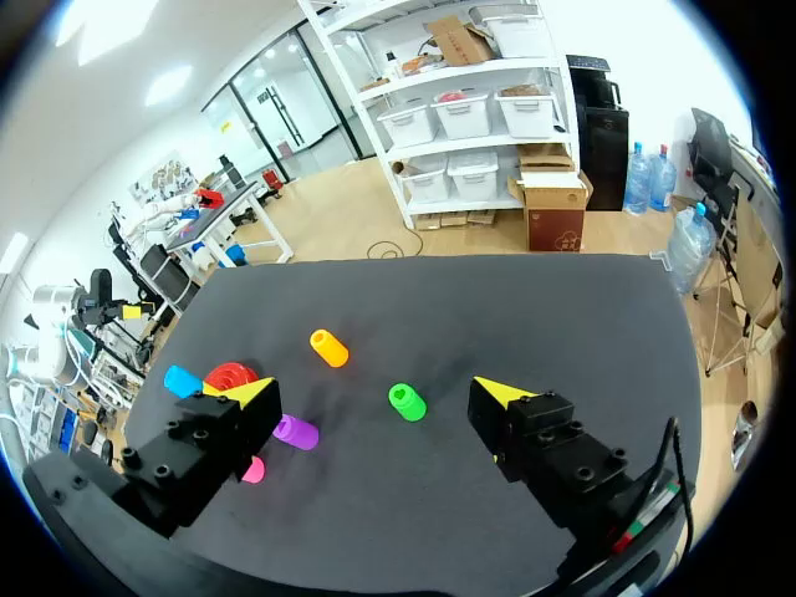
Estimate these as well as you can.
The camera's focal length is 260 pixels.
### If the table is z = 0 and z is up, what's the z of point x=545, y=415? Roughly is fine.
193 millimetres

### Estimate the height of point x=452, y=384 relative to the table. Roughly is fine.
0 millimetres

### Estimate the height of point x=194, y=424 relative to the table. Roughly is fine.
232 millimetres

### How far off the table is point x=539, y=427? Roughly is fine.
190 millimetres

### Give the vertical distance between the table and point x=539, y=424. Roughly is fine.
191 millimetres

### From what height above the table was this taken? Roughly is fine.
278 millimetres

